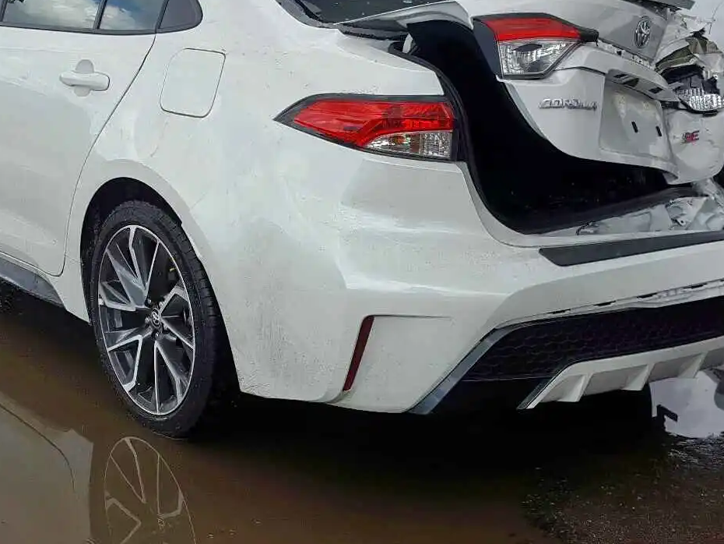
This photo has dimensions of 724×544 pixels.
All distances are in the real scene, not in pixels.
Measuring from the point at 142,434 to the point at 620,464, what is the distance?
1.49 meters

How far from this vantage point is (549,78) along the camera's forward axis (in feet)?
9.63

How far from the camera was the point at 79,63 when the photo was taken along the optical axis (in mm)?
3658

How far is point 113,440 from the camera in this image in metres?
3.62

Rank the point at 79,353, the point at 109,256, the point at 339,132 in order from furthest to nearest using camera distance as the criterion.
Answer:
the point at 79,353
the point at 109,256
the point at 339,132

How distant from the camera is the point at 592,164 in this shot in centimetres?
349

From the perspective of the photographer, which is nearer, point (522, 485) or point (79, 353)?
point (522, 485)

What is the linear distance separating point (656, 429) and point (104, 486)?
1.74 meters

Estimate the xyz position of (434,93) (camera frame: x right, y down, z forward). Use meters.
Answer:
(0.18, -0.45, 2.89)

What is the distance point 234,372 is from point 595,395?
1.19m

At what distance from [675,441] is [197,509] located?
1.51 meters

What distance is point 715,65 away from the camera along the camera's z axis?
361 centimetres

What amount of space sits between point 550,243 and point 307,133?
0.69 metres

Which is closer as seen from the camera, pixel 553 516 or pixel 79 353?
pixel 553 516

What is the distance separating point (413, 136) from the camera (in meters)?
2.88

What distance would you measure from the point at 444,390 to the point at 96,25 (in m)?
1.73

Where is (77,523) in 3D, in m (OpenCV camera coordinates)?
(-0.77, 0.68, 3.14)

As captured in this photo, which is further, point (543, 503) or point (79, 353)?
point (79, 353)

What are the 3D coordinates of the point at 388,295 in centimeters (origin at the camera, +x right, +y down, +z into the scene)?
(6, 6, 283)

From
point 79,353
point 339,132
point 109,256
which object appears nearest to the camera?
point 339,132

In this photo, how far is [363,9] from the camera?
3601 millimetres

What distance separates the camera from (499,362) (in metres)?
2.90

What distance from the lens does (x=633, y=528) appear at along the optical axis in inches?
122
